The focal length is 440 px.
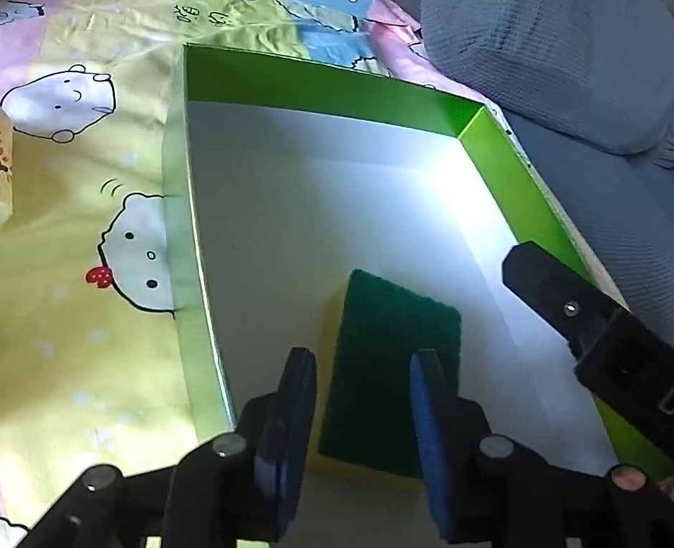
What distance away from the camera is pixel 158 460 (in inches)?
5.84

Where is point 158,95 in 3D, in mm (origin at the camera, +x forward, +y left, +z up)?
(255, 120, 116)

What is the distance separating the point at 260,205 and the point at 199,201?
0.109 ft

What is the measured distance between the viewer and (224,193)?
0.733ft

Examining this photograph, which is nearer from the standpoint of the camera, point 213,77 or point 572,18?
point 213,77

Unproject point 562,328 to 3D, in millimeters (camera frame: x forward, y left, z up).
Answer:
(119, -68, -17)

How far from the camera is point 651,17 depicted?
0.502 meters

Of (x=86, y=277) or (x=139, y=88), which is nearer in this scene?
(x=86, y=277)

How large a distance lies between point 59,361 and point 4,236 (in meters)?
0.072

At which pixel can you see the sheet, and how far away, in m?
[82,289], 0.171 m

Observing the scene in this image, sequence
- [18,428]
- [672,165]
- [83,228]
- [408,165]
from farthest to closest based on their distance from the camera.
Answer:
[672,165] > [408,165] > [83,228] > [18,428]

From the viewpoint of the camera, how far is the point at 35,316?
15.6 centimetres

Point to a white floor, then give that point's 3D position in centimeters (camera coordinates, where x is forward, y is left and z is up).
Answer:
[308, 198], at (24.8, 1.7, 4.3)

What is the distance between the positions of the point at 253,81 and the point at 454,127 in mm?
145

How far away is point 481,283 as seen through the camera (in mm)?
274

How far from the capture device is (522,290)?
0.451ft

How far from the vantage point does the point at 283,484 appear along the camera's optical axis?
7.4 cm

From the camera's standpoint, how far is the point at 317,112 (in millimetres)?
239

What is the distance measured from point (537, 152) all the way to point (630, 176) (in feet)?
1.261
